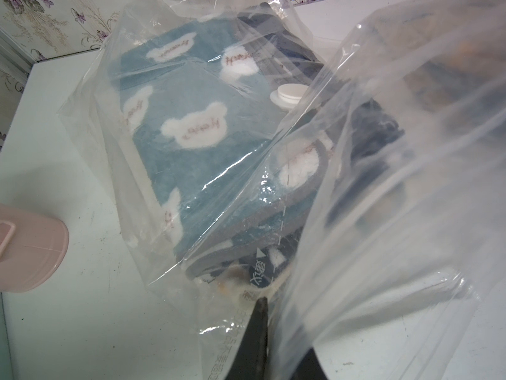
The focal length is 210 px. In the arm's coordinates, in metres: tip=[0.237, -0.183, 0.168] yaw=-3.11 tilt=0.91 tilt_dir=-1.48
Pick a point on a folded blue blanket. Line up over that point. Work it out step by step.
Folded blue blanket: pixel (189, 131)
Where the gripper would land: (288, 299)
Gap right in the picture: about -0.090 m
Gap up in the picture: about 0.140 m
Picture right, in the arm's axes = (cos(yaw), sin(yaw)) = (cos(-3.11), sin(-3.11)) = (-1.000, -0.032)
Picture up, in the arm's axes = (-sin(yaw), cos(yaw)) = (0.032, -1.000)
Move = gap right * picture right + gap up * picture up = -0.090 * (-1.000, -0.032) + 0.140 * (0.032, -1.000) = (0.094, -0.137) m
Target = tip + move = (0.237, -0.183) + (0.094, -0.137) = (0.331, -0.320) m
Distance to move = sqrt(0.094^2 + (-0.137)^2) = 0.166 m
Lined up before the move (within 0.02 m)? 0.166 >= 0.02, so no
